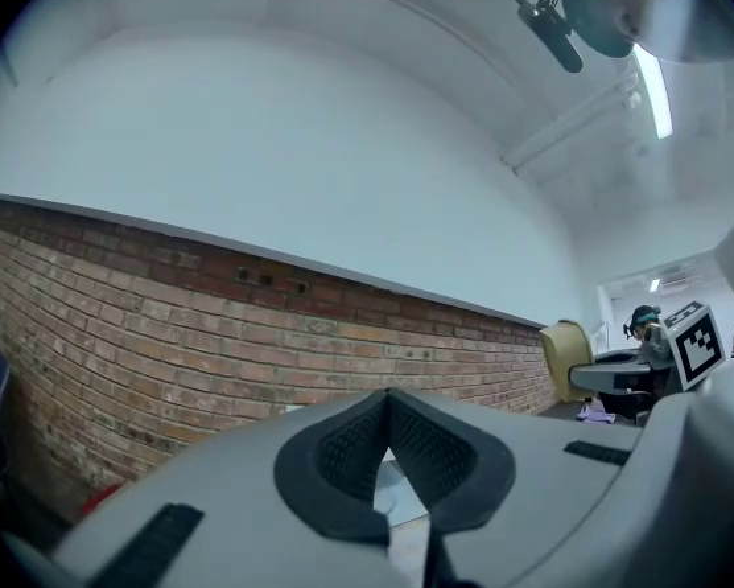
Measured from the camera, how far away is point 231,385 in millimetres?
527

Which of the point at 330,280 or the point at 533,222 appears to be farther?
the point at 533,222

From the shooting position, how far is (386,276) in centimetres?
64.5

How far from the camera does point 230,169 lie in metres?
0.513

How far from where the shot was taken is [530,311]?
100.2cm

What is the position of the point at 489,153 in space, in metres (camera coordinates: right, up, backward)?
(0.995, 1.175, -1.283)

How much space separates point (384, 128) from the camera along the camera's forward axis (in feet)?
2.698

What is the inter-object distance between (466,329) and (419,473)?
0.997 metres

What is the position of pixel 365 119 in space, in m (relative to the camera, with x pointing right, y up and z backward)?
(-0.022, 0.843, -0.786)

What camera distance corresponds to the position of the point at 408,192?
0.774 meters

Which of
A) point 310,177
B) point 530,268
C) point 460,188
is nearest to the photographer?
point 310,177

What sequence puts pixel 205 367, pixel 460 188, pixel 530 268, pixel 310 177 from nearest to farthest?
pixel 205 367 → pixel 310 177 → pixel 460 188 → pixel 530 268

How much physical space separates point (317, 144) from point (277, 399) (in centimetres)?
91.1

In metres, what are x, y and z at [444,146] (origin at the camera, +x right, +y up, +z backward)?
(0.457, 0.908, -1.001)

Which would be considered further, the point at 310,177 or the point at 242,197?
the point at 310,177

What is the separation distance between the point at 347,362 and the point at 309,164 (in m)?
0.711

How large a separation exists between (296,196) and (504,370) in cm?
139.1

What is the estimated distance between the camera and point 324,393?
626 millimetres

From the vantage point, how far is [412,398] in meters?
0.092

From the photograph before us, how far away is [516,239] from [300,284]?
52.91 inches

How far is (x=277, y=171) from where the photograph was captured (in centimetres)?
57.4

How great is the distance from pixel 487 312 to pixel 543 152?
5.568ft
